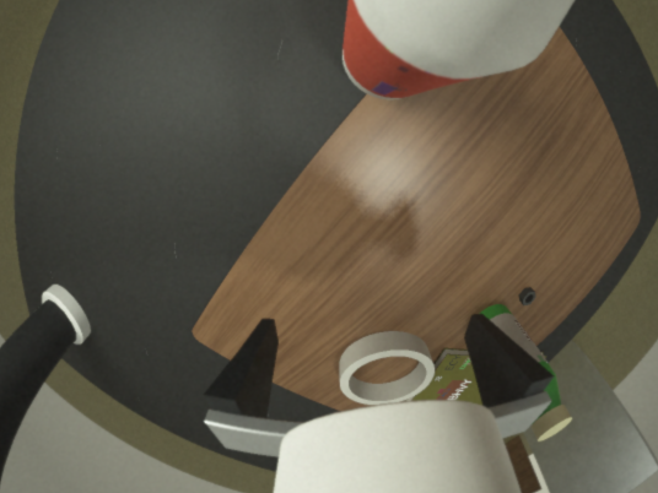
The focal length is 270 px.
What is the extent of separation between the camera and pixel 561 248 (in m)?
0.201

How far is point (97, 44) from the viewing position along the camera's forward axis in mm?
128

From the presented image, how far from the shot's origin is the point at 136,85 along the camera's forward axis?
5.88 inches

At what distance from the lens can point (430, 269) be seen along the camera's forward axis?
0.210m

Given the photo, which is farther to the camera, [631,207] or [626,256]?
[626,256]

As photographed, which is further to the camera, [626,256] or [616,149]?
[626,256]

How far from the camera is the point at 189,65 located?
0.146m

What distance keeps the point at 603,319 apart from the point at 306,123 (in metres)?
2.309

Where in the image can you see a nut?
(528,297)

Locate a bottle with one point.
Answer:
[467, 3]

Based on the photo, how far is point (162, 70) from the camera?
14.6cm

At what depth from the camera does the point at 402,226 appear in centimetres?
19.4

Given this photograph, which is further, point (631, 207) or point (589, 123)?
point (631, 207)

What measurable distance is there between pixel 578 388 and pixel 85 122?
6.842 ft

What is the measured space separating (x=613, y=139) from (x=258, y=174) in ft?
1.096

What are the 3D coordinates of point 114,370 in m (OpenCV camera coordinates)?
(-0.340, 0.203, 0.312)

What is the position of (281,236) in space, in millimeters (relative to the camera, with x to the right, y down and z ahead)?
(-35, -8, 200)

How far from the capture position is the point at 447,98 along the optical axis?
153mm

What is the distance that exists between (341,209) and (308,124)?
6.3cm
